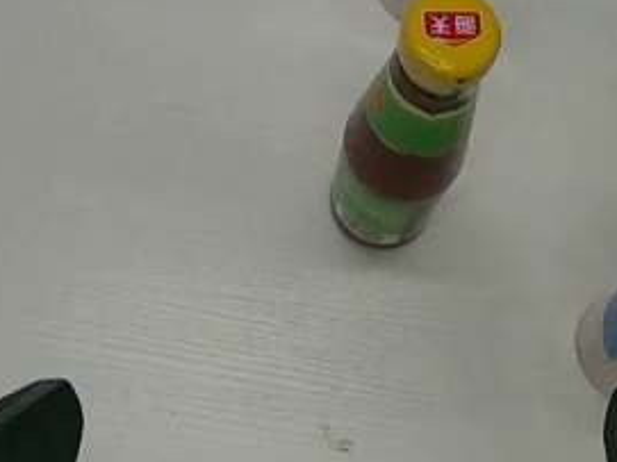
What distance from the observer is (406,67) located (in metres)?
0.293

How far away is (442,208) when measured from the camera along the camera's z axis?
466mm

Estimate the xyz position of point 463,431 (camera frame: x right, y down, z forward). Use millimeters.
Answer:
(77, 100, 434)

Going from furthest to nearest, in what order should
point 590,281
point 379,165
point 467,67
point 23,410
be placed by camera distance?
point 590,281 > point 379,165 > point 467,67 > point 23,410

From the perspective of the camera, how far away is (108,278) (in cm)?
44.8

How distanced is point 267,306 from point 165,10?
0.169m

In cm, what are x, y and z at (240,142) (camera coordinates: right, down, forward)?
(-3.4, -4.5, 47.1)

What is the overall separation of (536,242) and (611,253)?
0.041 meters

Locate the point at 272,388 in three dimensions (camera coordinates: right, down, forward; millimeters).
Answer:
(-17, 78, 436)

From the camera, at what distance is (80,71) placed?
47.8 cm

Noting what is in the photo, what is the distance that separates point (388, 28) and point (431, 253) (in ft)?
0.421

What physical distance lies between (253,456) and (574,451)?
0.526ft

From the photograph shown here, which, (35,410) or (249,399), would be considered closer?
(35,410)

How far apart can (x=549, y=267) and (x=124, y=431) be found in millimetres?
230

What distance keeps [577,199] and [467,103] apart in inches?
7.31

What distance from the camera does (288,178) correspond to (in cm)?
46.6

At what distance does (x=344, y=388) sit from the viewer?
17.22 inches

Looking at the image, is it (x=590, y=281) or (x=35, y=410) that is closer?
(x=35, y=410)

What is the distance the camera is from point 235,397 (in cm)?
43.4

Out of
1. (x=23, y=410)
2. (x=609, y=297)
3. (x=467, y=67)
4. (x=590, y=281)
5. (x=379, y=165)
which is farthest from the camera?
(x=590, y=281)

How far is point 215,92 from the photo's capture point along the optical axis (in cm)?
47.8

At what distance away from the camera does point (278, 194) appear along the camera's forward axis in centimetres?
46.4

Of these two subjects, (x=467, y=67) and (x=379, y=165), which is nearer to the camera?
(x=467, y=67)
